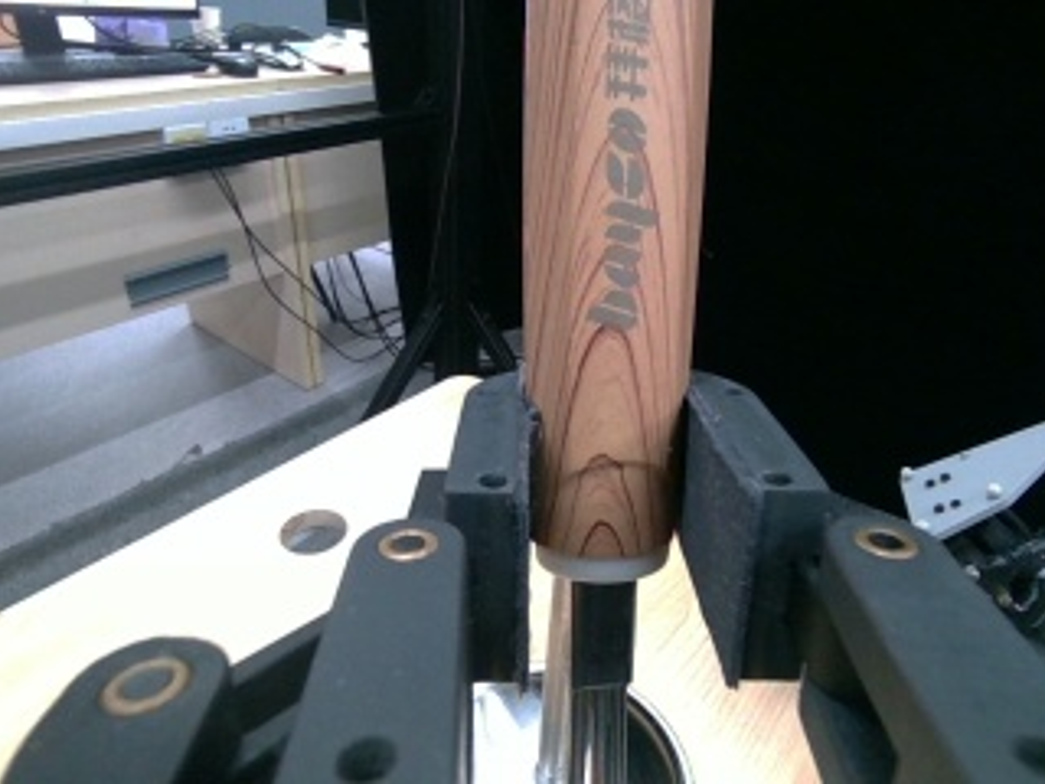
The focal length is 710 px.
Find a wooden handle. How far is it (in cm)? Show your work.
Pixel: (618, 57)
Edge pixels: (527, 290), (693, 290)
Apparent size = 693 - 527 = 166 px
Actual size ≈ 2.2 cm
Depth = focal length * actual size / apparent size = 710 * 2.2 / 166 = 9.4 cm
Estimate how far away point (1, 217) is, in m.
1.151
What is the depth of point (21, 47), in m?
1.433
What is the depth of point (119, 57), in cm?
146.5
